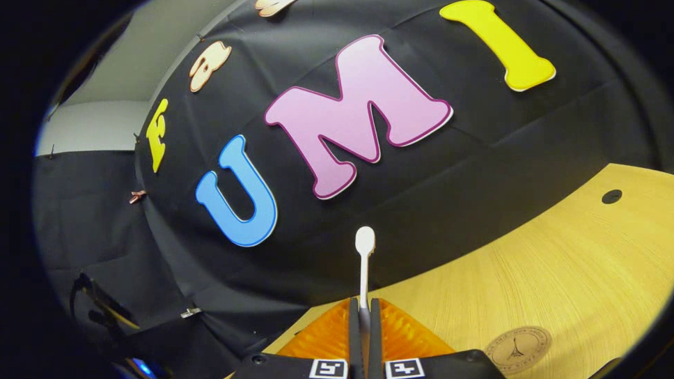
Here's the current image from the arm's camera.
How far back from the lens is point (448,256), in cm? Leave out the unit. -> 48.2
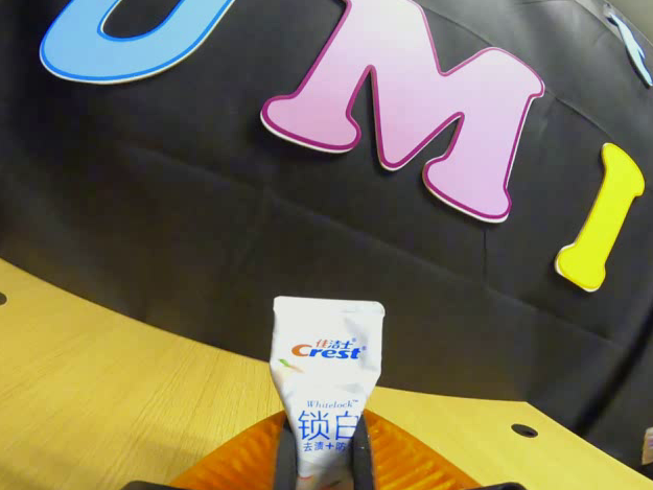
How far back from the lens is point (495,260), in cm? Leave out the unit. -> 43.8
